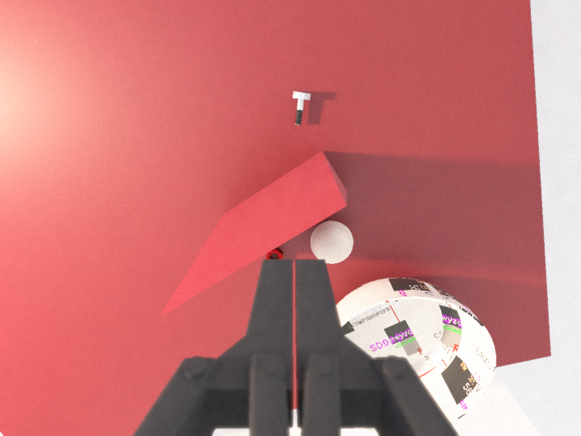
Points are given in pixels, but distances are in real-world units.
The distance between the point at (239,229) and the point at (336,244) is 12.3 centimetres.
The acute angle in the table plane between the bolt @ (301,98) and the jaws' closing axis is 82 deg.
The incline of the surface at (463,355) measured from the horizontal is 71 deg.
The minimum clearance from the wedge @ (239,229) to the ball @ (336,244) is 1.7 centimetres.
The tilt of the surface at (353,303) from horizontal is 85 deg.
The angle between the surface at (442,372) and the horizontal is 66 deg.
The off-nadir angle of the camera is 20 deg.
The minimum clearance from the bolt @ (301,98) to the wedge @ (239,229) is 3.8 centimetres.
